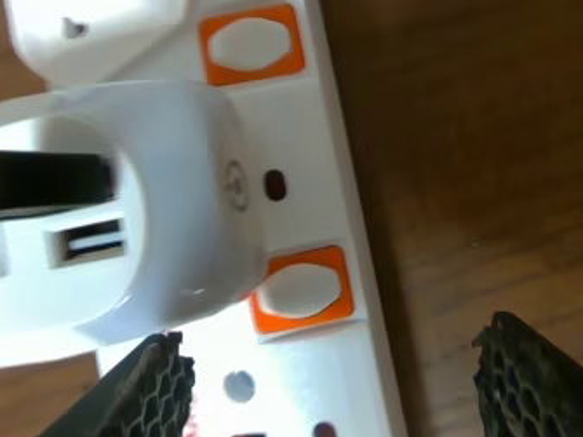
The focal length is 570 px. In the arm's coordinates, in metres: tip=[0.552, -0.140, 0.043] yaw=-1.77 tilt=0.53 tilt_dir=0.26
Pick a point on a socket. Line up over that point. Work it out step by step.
Socket: at (319, 155)
Going straight down, the gripper lands at: (345, 336)
Offset right in the image ≈ -0.006 m
Offset up in the image ≈ 0.039 m
Image right, in the arm's axes = (cos(yaw), sin(yaw)) = (cos(-1.77), sin(-1.77)) = (-0.198, -0.980)
Image up, in the arm's axes = (-sin(yaw), cos(yaw)) = (0.980, -0.198)
Move = offset right * image right + offset up * image up = -0.006 * (-0.198, -0.980) + 0.039 * (0.980, -0.198) = (0.039, -0.002) m
New position = tip + move = (0.552, -0.140) + (0.039, -0.002) = (0.591, -0.142) m
Length of the move = sqrt(0.039^2 + (-0.002)^2) = 0.039 m
Already lined up (within 0.02 m)? 0.039 >= 0.02, so no
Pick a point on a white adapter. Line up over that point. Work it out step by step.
White adapter: at (75, 234)
Going straight down, the gripper lands at: (345, 336)
Offset right in the image ≈ -0.039 m
Offset up in the image ≈ 0.024 m
Image right, in the arm's axes = (cos(yaw), sin(yaw)) = (cos(-1.77), sin(-1.77)) = (-0.198, -0.980)
Image up, in the arm's axes = (-sin(yaw), cos(yaw)) = (0.980, -0.198)
Move = offset right * image right + offset up * image up = -0.039 * (-0.198, -0.980) + 0.024 * (0.980, -0.198) = (0.031, 0.033) m
New position = tip + move = (0.552, -0.140) + (0.031, 0.033) = (0.583, -0.107) m
Length of the move = sqrt(0.031^2 + 0.033^2) = 0.045 m
Already lined up (within 0.02 m)? 0.045 >= 0.02, so no
